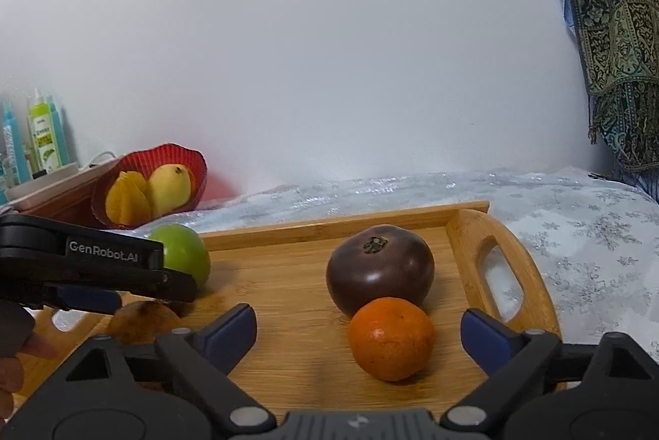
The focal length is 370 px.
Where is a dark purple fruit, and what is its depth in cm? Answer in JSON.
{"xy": [384, 260], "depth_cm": 20.9}
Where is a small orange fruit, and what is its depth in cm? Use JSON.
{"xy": [390, 335], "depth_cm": 16.5}
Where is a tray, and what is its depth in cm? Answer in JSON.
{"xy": [301, 364], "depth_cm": 19.9}
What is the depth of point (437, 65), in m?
0.60
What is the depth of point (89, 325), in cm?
25.0
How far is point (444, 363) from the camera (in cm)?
18.3
